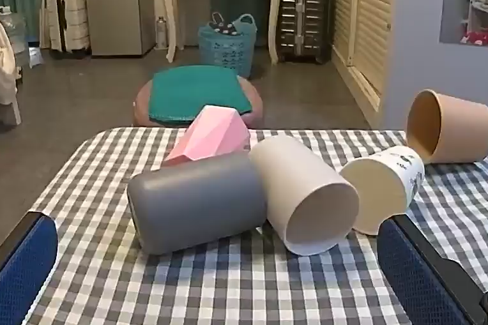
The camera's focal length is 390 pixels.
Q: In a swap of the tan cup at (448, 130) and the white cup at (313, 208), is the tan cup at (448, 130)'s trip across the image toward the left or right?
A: Left.
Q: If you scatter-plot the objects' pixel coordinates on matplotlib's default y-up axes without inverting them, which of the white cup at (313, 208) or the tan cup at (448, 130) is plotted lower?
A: The tan cup.
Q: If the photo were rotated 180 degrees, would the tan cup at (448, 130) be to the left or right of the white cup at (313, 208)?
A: Left.
